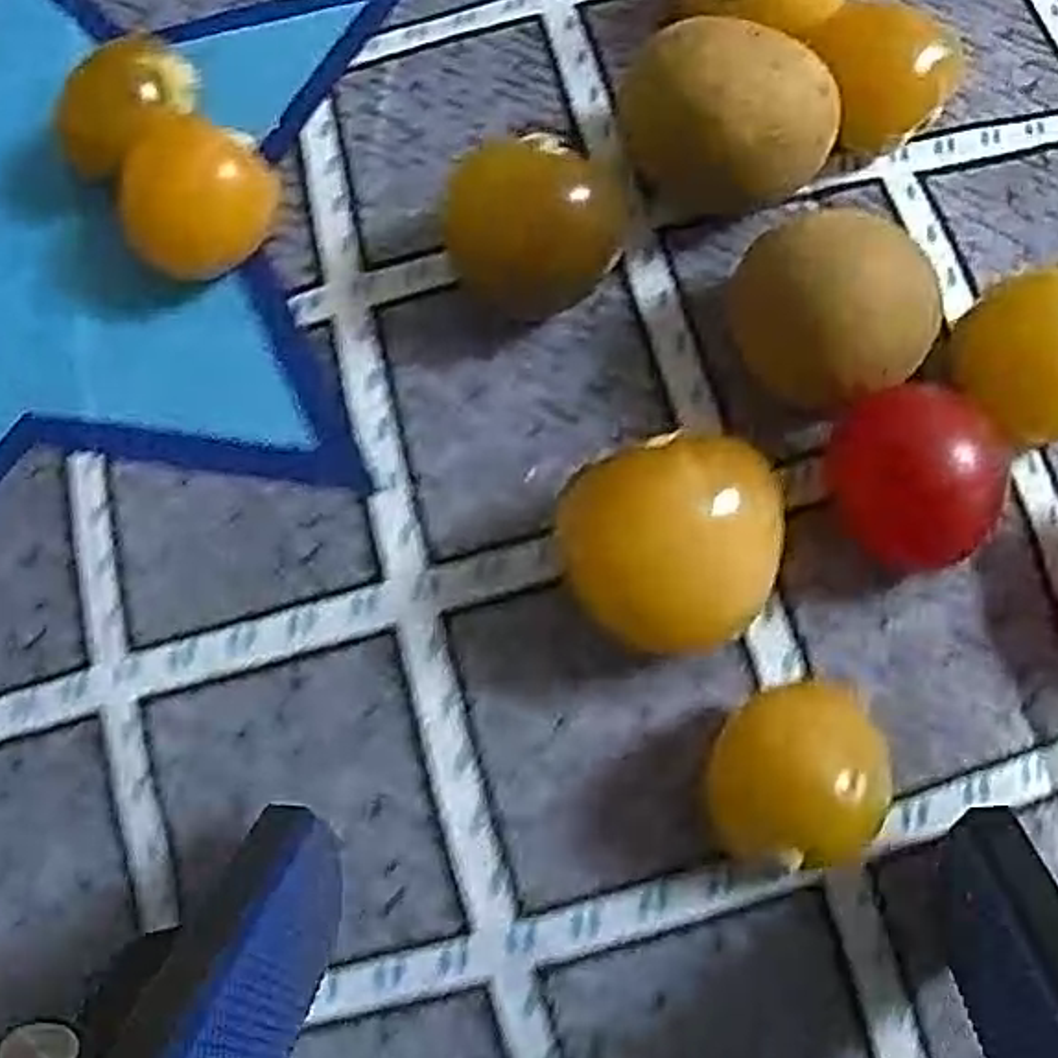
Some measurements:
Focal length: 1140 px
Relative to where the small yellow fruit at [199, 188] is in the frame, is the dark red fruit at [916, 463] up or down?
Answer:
Down
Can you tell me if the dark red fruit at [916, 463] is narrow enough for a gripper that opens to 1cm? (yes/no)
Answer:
No
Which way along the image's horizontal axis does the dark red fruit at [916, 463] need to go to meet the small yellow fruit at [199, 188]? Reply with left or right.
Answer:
Left
